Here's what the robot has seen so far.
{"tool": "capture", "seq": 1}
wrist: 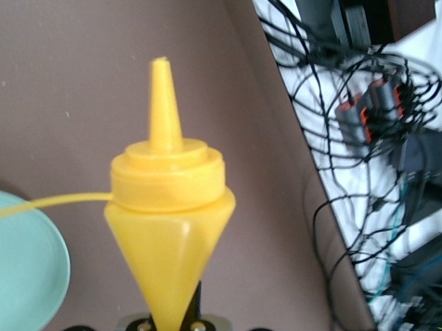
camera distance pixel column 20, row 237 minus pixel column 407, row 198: -302 millimetres.
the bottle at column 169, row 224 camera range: 113 millimetres.
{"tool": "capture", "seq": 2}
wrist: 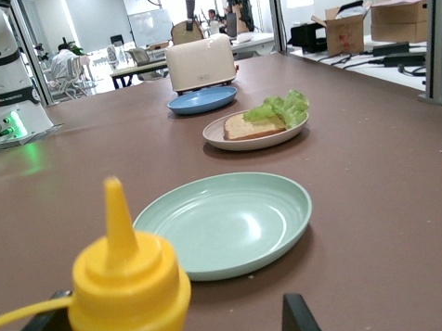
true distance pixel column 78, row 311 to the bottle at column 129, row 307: 22 millimetres.
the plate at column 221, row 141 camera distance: 614 millimetres.
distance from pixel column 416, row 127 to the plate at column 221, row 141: 311 millimetres.
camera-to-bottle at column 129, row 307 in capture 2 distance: 121 millimetres.
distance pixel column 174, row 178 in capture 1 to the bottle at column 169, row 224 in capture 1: 15 millimetres.
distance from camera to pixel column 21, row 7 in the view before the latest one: 362 millimetres.
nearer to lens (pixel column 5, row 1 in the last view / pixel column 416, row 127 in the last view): Pixel column 416, row 127 in the last view.
